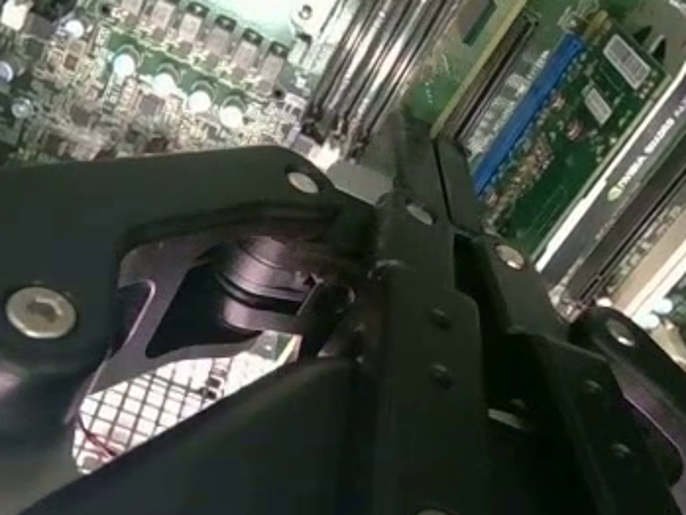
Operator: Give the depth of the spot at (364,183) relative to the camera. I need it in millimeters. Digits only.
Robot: 145
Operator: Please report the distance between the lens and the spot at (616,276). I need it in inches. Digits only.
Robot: 12.4
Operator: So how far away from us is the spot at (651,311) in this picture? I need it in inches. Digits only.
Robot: 12.4
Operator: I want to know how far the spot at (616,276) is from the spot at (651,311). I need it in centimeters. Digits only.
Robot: 2.0
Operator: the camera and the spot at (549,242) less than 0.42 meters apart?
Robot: Yes
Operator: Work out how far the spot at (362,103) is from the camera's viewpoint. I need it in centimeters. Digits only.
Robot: 27.9
